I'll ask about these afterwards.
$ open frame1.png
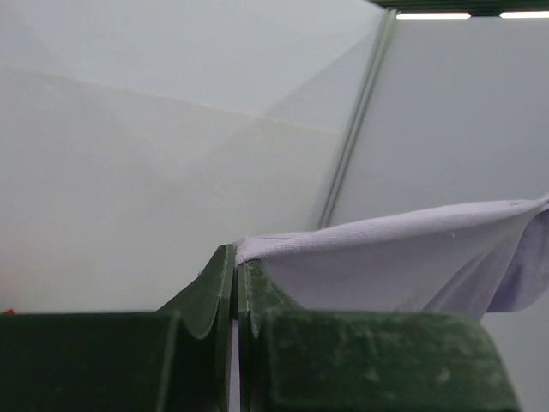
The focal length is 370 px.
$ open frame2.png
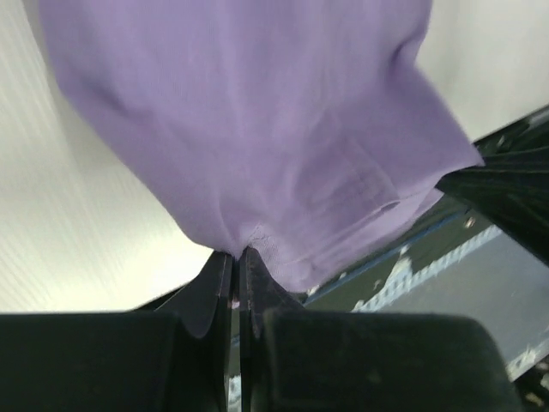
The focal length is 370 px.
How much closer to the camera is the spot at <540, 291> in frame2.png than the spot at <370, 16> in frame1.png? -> 19.2 inches
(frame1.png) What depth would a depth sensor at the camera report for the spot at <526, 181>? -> Approximately 34.4 inches
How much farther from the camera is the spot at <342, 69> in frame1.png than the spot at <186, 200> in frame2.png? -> 36.2 inches
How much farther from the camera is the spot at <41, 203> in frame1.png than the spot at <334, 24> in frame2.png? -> 20.9 inches
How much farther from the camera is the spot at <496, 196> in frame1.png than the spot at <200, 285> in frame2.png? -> 32.3 inches
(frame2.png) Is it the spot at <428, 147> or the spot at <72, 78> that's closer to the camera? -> The spot at <72, 78>
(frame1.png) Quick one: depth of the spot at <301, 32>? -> Approximately 37.9 inches
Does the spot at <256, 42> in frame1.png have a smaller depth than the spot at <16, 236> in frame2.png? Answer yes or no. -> No
